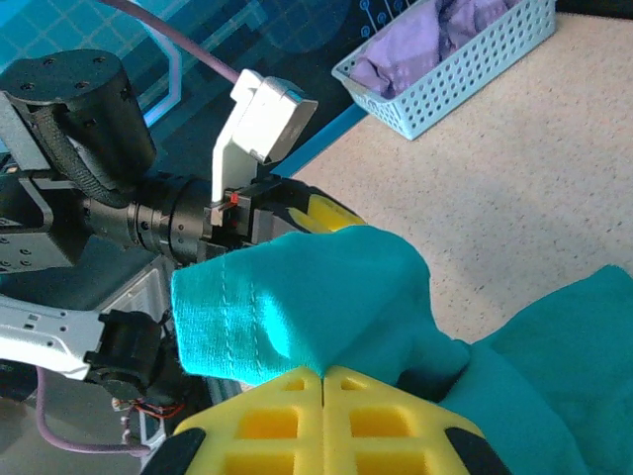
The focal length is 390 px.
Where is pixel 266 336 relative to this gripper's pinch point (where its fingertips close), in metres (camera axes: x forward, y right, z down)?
(0.004, -0.014, -0.011)

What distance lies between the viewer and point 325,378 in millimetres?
82

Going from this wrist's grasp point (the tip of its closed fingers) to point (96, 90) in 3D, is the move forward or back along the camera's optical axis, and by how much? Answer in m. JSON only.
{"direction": "forward", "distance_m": 0.098}

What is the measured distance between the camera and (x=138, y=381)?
0.436 meters

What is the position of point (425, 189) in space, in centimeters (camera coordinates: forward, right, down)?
(52.1, 14.5, -7.0)

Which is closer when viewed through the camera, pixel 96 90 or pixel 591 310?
pixel 96 90

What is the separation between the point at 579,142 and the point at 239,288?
48.9 centimetres

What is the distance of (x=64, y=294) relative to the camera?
0.735m

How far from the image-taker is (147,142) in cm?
23.2

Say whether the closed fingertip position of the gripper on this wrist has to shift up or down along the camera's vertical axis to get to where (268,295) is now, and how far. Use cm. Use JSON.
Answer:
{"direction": "up", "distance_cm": 2.1}

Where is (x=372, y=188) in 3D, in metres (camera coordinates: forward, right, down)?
(0.575, 0.081, -0.078)

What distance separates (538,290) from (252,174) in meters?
0.302

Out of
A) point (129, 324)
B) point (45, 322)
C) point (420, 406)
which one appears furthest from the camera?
point (129, 324)

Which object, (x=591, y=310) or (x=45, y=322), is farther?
(x=45, y=322)

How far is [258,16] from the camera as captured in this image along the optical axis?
1.988 ft

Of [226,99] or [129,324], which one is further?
[226,99]

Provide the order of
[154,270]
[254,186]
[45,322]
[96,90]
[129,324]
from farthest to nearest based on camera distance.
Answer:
[154,270]
[129,324]
[45,322]
[254,186]
[96,90]

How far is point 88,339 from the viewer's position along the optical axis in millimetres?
415

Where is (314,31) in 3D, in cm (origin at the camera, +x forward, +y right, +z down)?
(65.1, -0.7, -35.6)

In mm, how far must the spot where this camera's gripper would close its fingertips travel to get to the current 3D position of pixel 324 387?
16

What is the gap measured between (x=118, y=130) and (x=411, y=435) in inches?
8.31

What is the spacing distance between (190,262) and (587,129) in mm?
470

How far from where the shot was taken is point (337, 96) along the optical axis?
2.406 ft

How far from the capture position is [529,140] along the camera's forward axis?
0.482 m

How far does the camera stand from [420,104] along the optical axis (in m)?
0.550

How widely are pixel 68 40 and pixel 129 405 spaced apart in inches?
19.62
